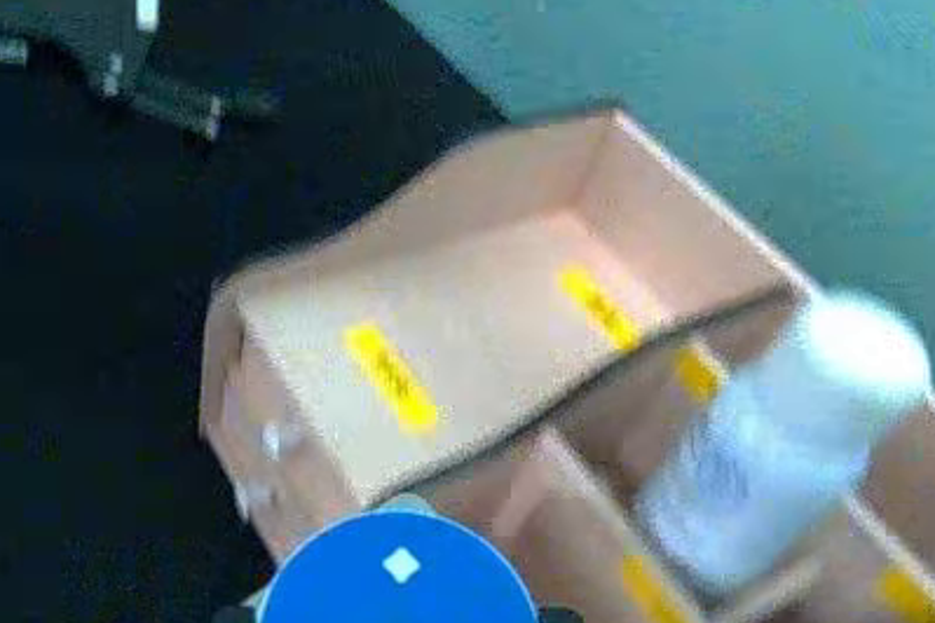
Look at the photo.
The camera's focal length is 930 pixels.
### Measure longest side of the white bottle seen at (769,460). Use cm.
about 9.7 cm

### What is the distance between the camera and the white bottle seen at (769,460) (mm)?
about 247 mm

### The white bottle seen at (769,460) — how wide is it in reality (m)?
about 0.042 m

